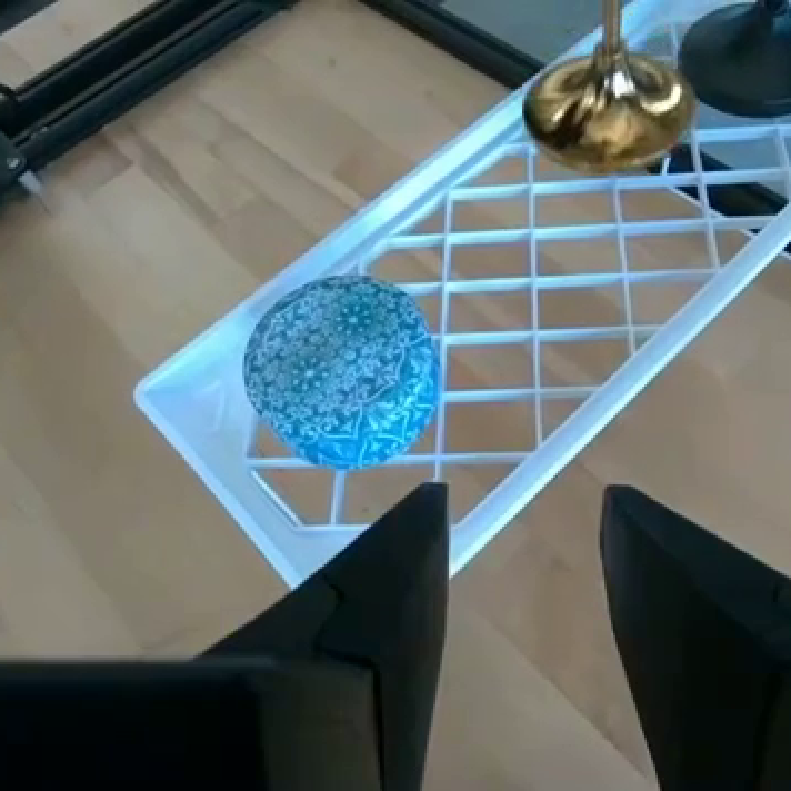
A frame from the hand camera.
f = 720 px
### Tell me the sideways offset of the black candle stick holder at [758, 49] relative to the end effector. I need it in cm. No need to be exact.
11 cm to the right

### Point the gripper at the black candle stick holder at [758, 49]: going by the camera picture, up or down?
up

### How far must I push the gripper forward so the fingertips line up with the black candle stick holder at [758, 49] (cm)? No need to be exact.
24 cm

